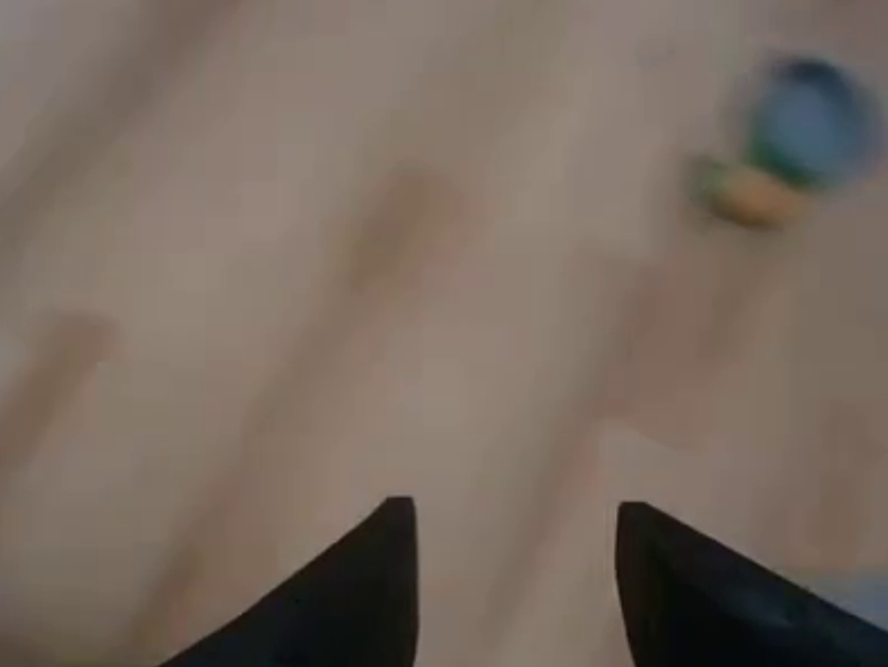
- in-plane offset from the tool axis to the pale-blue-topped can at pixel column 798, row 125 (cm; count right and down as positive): 14.6, -6.6
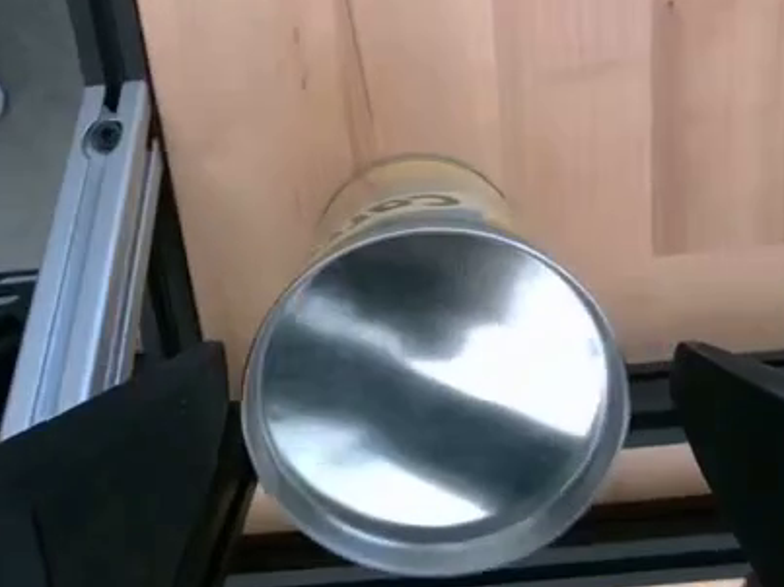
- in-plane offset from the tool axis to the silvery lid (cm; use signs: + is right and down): -0.4, 0.4
